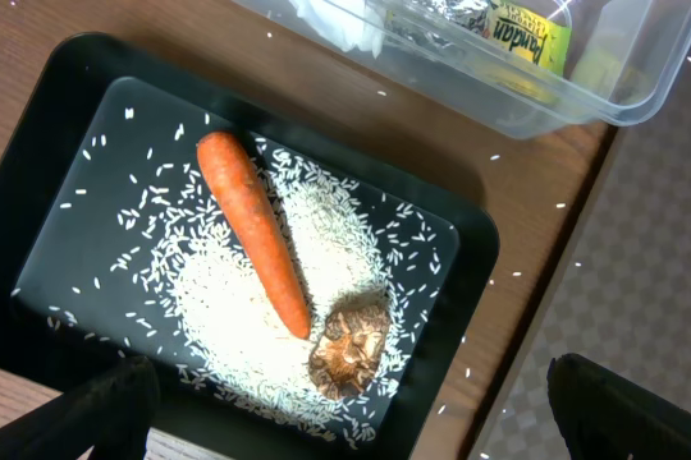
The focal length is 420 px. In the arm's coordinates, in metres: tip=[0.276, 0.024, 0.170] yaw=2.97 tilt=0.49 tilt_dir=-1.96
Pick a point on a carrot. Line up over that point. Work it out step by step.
Carrot: pixel (228, 171)
Spot straight below the gripper: (322, 287)
Offset right in the picture ≈ -0.056 m
Offset up in the picture ≈ 0.070 m
Picture right, in the arm's axes = (cos(yaw), sin(yaw)) = (cos(2.97), sin(2.97)) = (-0.985, 0.171)
Picture up, in the arm's axes = (-sin(yaw), cos(yaw)) = (-0.171, -0.985)
Move = offset right × picture right + offset up × picture up = -0.056 × (-0.985, 0.171) + 0.070 × (-0.171, -0.985) = (0.043, -0.079) m
Goal = tip + move = (0.276, 0.024) + (0.043, -0.079) = (0.319, -0.055) m
Distance to move = √(0.043² + (-0.079)²) = 0.090 m
Lined up already (within 0.02 m)? 0.090 ≥ 0.02, so no
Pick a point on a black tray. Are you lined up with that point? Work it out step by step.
Black tray: pixel (100, 76)
Spot straight below the gripper: (322, 287)
Offset right in the picture ≈ -0.136 m
Offset up in the picture ≈ 0.129 m
Picture right, in the arm's axes = (cos(yaw), sin(yaw)) = (cos(2.97), sin(2.97)) = (-0.985, 0.171)
Picture up, in the arm's axes = (-sin(yaw), cos(yaw)) = (-0.171, -0.985)
Move = offset right × picture right + offset up × picture up = -0.136 × (-0.985, 0.171) + 0.129 × (-0.171, -0.985) = (0.112, -0.150) m
Goal = tip + move = (0.276, 0.024) + (0.112, -0.150) = (0.388, -0.126) m
Distance to move = √(0.112² + (-0.150)²) = 0.187 m
Lined up (within 0.02 m)? 0.187 ≥ 0.02, so no
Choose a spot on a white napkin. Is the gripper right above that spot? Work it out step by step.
White napkin: pixel (349, 32)
Spot straight below the gripper: (322, 287)
Offset right in the picture ≈ 0.013 m
Offset up in the picture ≈ 0.153 m
Picture right, in the arm's axes = (cos(yaw), sin(yaw)) = (cos(2.97), sin(2.97)) = (-0.985, 0.171)
Picture up, in the arm's axes = (-sin(yaw), cos(yaw)) = (-0.171, -0.985)
Move = offset right × picture right + offset up × picture up = 0.013 × (-0.985, 0.171) + 0.153 × (-0.171, -0.985) = (-0.039, -0.148) m
Goal = tip + move = (0.276, 0.024) + (-0.039, -0.148) = (0.237, -0.124) m
Distance to move = √((-0.039)² + (-0.148)²) = 0.153 m
Lined up (within 0.02 m)? 0.153 ≥ 0.02, so no
